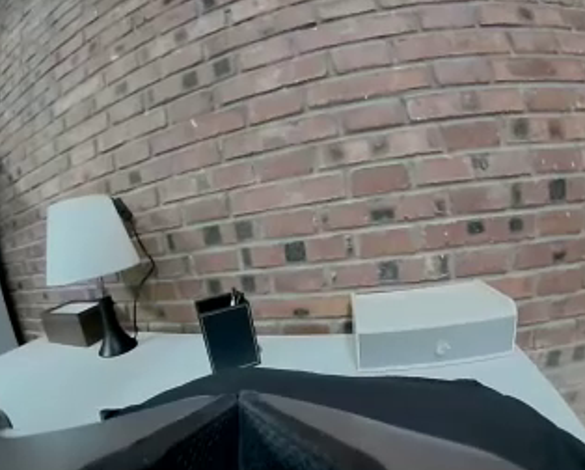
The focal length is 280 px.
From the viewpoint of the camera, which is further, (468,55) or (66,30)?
(66,30)

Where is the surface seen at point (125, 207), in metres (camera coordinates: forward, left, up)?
(0.632, 0.417, 0.075)

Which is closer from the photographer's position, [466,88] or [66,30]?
[466,88]

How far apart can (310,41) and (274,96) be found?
0.13 m

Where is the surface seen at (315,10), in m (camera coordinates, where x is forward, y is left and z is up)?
(0.505, -0.063, 0.456)

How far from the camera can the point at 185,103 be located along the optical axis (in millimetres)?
579

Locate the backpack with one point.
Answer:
(461, 424)

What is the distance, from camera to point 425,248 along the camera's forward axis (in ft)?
1.75

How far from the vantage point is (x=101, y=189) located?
0.65 m

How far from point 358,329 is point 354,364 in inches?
3.20

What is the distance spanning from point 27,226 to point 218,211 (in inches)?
31.18

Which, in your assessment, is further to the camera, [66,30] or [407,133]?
[66,30]

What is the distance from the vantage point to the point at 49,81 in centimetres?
64.5

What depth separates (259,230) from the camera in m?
0.59

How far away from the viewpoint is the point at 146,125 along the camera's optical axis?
604 millimetres

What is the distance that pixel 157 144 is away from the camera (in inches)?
23.80

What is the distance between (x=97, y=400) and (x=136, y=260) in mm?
309

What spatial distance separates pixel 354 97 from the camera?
520 mm
